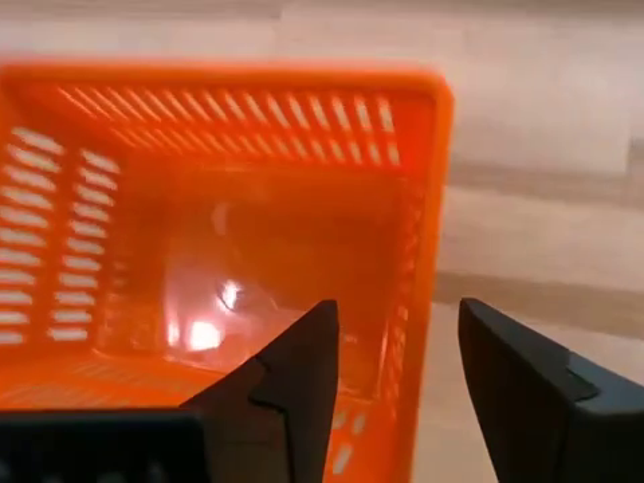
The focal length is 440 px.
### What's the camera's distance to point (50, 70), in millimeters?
roughly 148 millimeters

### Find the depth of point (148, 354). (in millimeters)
roughly 183 millimeters

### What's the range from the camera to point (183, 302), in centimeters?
roughly 18.2 centimeters

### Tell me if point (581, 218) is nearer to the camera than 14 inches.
yep

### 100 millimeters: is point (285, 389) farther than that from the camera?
nope

